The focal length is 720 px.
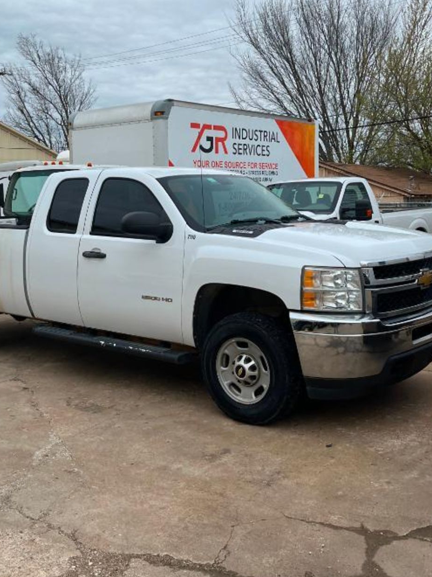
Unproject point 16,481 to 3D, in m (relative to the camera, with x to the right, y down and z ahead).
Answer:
(-1.24, 1.19, 4.50)

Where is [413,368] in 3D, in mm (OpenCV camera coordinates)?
(1453, 582, 5444)

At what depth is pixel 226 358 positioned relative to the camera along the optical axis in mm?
5495

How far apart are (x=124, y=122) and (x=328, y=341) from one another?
759 cm

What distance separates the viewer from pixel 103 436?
209 inches

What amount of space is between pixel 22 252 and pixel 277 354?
2995 millimetres

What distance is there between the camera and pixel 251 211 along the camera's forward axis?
621cm

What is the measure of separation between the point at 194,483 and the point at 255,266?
160cm

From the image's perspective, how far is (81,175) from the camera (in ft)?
21.7

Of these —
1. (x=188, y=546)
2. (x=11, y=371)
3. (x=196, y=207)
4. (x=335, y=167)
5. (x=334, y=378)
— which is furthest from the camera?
(x=335, y=167)

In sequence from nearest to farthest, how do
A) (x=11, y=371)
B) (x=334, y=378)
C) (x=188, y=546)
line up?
(x=188, y=546)
(x=334, y=378)
(x=11, y=371)

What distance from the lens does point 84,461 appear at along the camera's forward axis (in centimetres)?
483

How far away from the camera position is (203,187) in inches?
243

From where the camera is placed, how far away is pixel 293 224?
602 centimetres

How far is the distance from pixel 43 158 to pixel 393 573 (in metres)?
24.8

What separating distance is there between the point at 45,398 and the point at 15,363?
4.72ft

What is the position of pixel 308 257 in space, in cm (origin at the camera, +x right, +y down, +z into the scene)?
(64, -22, 503)

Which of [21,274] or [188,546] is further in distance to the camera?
[21,274]

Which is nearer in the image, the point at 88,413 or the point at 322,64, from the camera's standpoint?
the point at 88,413

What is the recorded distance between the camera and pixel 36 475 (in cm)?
460

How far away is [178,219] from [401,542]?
9.78 ft

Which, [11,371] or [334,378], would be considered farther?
[11,371]

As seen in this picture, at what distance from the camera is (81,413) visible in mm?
5832
